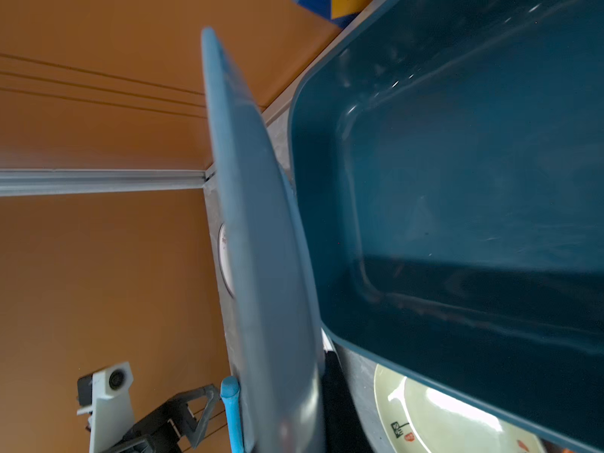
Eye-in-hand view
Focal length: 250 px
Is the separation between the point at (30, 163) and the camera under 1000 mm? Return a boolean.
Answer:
true
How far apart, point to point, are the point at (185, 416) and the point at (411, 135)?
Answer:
Approximately 41.6 cm.
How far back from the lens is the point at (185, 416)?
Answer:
Close to 34.4 cm.
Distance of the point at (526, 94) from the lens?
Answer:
I'd say 16.5 cm.
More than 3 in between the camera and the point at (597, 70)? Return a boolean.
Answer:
true
